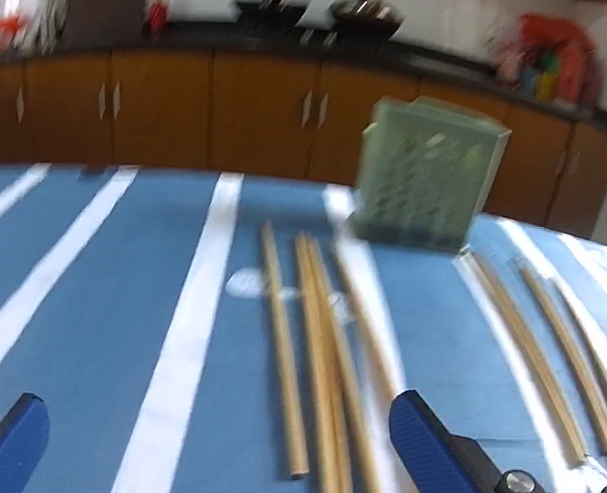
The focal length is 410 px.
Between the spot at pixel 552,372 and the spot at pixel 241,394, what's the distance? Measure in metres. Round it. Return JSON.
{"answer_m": 0.26}
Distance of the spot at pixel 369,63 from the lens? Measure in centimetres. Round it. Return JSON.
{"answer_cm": 140}
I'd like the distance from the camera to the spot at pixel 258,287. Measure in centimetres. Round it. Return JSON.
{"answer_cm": 32}
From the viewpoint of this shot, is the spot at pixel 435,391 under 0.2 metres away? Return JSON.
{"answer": false}
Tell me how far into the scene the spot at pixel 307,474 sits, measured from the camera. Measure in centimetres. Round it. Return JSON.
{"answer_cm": 19}
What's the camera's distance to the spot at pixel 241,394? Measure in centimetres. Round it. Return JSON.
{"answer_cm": 23}
